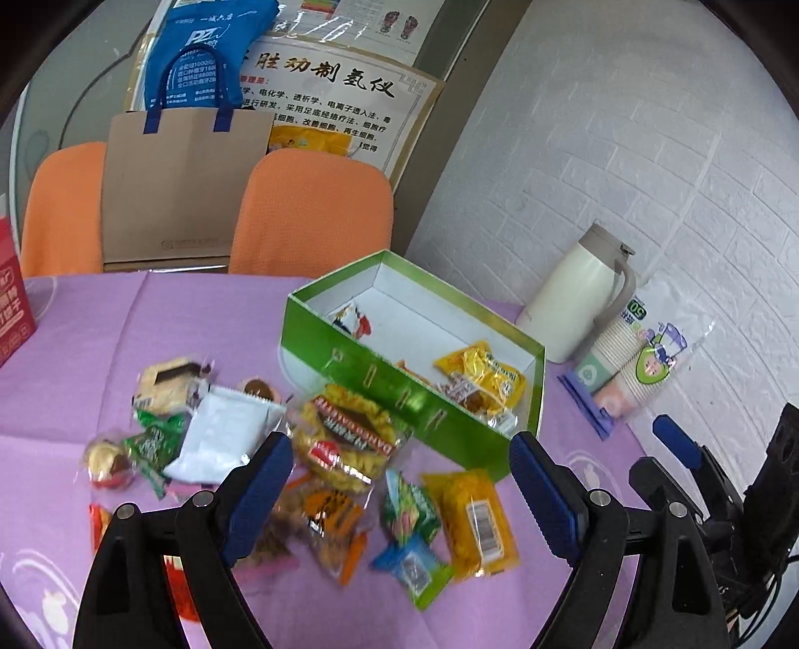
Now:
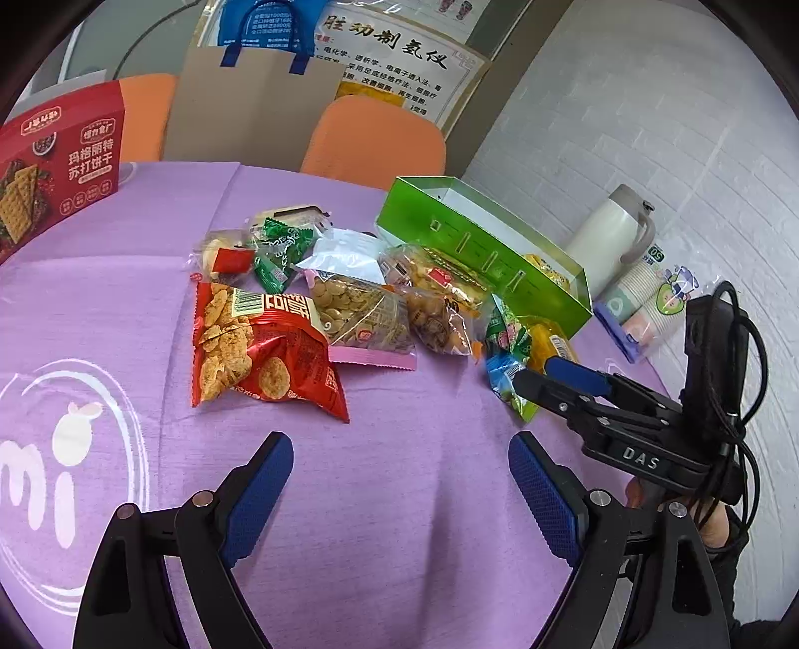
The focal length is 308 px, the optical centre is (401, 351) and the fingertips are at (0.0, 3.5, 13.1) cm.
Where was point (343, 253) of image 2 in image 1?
[207, 453]
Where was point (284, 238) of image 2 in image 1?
[150, 442]
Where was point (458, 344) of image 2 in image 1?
[329, 564]
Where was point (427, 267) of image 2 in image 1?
[312, 440]
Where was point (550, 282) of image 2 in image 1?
[475, 421]
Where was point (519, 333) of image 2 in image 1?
[418, 520]
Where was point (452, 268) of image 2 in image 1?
[348, 426]
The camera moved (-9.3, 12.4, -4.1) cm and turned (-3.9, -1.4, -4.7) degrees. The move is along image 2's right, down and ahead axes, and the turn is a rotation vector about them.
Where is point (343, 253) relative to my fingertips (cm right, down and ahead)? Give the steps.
Match in image 1: (207, 453)
Lens distortion: too large to triangulate
Depth: about 22.6 cm
Right of the camera: about -4.5 cm
Down from the camera: about -7.5 cm
Offset = (right, down, depth) - fingertips = (-4.5, -7.5, 22.6) - (0.0, 3.5, 13.1) = (-4.5, -11.0, 9.5) cm
Would closing now pinch that exact spot? no
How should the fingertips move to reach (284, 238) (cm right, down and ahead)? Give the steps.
Match in image 1: (150, 442)
Lens distortion: too large to triangulate
Depth: about 20.7 cm
Right of the camera: about -8.7 cm
Down from the camera: about -8.4 cm
Offset = (right, down, depth) - fingertips = (-8.7, -8.4, 20.7) - (0.0, 3.5, 13.1) = (-8.7, -11.9, 7.6) cm
Would closing now pinch that exact spot? no
